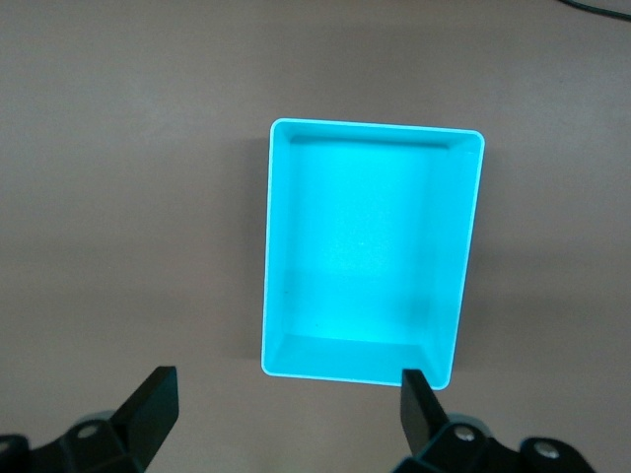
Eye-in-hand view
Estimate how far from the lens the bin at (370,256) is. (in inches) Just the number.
21.8
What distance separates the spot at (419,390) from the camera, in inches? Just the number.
5.0
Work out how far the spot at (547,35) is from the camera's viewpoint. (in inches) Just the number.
19.3
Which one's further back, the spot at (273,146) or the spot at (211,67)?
spot at (211,67)
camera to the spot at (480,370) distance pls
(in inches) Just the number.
22.8
